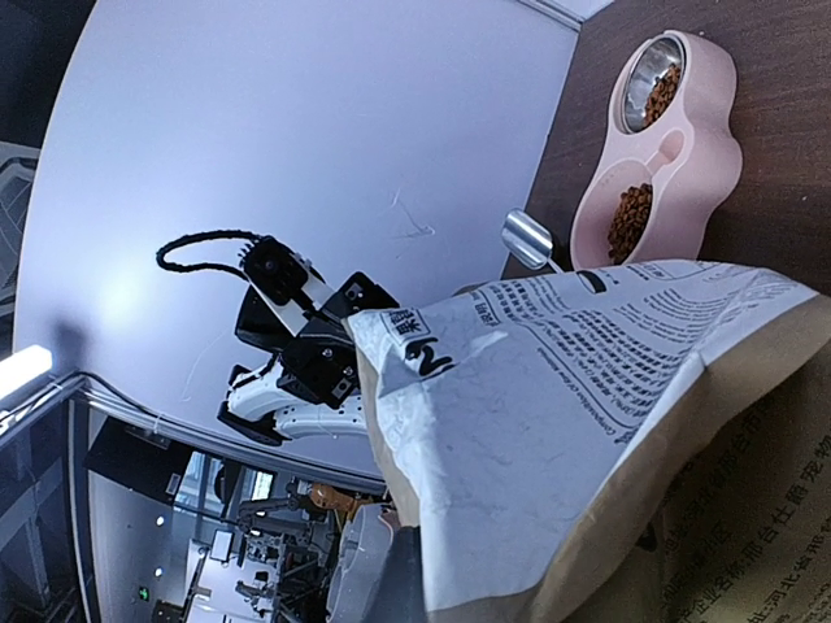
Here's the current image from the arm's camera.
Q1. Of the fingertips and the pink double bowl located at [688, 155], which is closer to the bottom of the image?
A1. the fingertips

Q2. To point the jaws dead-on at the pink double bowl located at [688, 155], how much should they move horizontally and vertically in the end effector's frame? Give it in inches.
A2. right 8.4 in, then up 3.2 in

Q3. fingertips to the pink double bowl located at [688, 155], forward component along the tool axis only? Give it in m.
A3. about 0.260 m

